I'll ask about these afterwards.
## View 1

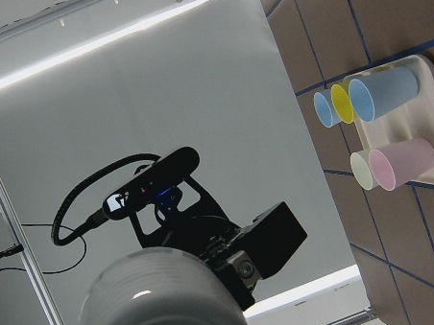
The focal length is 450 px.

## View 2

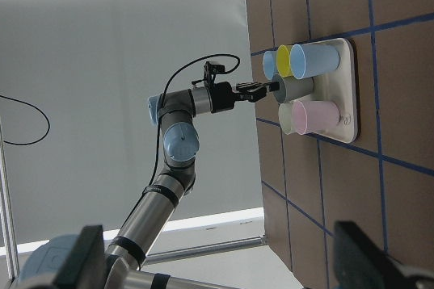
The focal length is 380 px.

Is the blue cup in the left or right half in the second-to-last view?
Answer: right
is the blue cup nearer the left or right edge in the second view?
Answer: right
